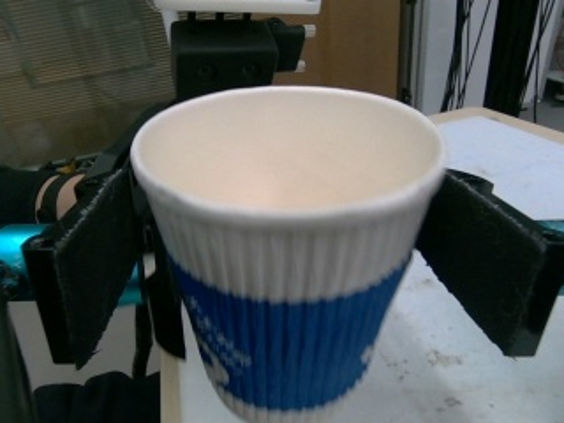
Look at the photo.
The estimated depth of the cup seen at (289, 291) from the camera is 2.7 inches.
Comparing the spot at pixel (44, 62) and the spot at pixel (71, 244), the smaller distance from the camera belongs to the spot at pixel (71, 244).
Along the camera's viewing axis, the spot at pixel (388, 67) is 75.3 inches out.
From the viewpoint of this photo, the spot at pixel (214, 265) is 2.7 inches away.
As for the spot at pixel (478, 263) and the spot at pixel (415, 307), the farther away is the spot at pixel (415, 307).
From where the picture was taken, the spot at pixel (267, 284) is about 2.7 inches away.
